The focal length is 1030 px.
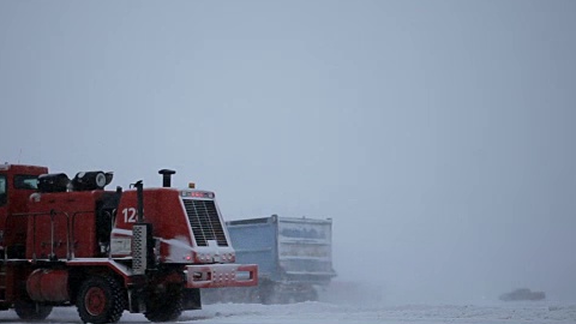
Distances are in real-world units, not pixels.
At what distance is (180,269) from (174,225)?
0.99 meters

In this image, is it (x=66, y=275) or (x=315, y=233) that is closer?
(x=66, y=275)

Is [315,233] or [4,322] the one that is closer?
[4,322]

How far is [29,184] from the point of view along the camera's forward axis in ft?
81.7

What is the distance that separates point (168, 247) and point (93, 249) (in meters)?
2.00

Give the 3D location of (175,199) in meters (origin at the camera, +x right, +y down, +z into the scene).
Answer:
(-2.47, 0.83, 22.59)

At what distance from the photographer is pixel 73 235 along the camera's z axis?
918 inches

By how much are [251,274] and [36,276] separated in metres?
4.89

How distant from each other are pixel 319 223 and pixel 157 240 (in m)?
14.8

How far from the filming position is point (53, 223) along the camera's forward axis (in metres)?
23.5

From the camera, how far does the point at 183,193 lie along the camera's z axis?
2279 cm

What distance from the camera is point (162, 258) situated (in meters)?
22.2

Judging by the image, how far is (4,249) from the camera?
24148 mm

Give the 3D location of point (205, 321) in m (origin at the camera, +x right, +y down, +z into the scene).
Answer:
(-1.86, 3.60, 23.20)

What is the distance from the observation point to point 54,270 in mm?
23072

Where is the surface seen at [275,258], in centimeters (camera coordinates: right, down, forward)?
(-42, 325, 3457)

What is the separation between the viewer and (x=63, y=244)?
23.4 metres

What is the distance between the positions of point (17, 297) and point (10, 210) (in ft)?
6.92

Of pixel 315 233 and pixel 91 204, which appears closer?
pixel 91 204

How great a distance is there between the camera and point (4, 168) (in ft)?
80.7

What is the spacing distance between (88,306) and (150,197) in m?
2.74
